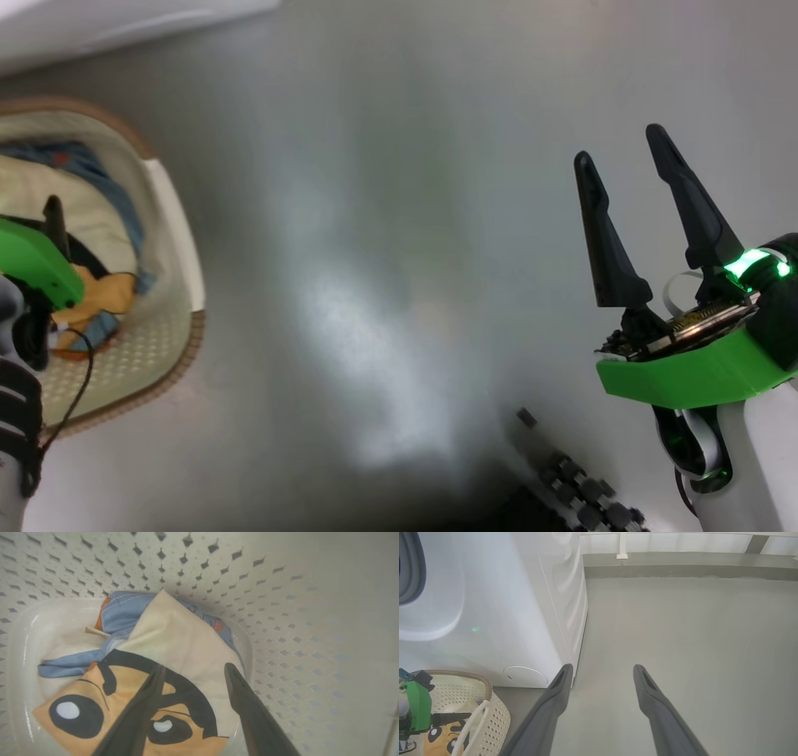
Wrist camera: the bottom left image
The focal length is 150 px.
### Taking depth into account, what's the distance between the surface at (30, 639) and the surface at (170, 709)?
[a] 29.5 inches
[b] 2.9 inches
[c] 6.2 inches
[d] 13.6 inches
c

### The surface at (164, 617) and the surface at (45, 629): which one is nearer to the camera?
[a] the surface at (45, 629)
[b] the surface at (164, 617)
b

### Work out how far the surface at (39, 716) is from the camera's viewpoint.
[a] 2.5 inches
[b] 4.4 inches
b

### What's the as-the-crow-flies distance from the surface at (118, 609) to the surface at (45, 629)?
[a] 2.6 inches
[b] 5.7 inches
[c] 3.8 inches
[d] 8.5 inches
c

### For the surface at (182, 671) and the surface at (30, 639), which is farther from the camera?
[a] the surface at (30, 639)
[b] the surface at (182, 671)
a

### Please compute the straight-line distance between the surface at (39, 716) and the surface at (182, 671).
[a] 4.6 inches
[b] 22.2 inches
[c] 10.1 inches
a

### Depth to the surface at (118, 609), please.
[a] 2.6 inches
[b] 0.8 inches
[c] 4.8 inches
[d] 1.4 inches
c

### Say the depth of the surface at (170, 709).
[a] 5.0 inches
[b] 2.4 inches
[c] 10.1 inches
a

